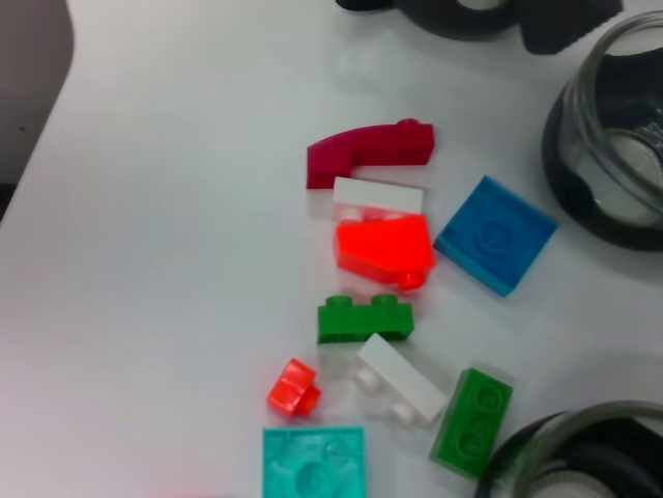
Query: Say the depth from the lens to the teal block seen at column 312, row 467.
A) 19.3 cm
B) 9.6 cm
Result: A
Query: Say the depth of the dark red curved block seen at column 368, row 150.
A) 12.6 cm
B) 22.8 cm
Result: B
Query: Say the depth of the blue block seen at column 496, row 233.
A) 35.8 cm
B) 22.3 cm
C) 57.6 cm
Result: B
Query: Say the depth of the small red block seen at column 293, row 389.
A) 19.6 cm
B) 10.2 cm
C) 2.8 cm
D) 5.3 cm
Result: A
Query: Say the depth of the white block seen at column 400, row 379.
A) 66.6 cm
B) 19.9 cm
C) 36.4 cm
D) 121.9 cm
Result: B
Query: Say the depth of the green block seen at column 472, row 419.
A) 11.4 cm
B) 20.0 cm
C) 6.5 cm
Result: B
